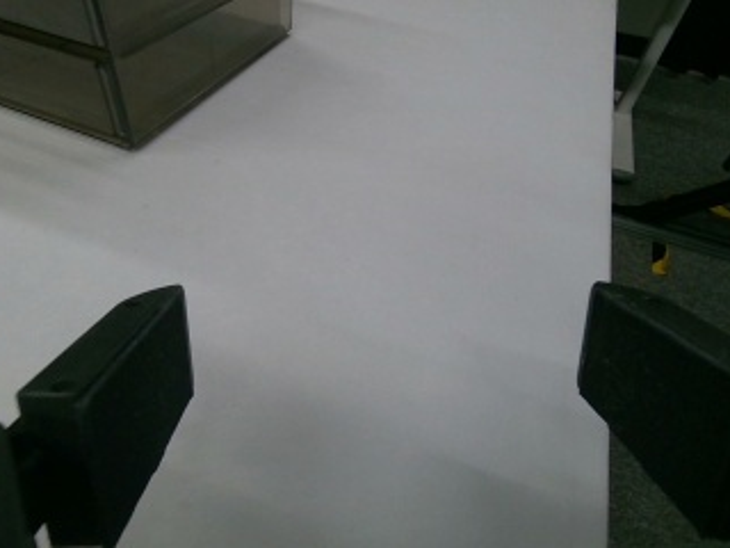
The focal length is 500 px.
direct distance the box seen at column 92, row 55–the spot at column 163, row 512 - 146mm
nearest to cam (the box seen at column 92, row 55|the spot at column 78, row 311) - the spot at column 78, row 311
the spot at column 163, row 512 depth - 104mm
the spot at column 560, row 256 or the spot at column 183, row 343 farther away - the spot at column 560, row 256
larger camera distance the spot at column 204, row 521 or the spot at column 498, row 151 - the spot at column 498, row 151
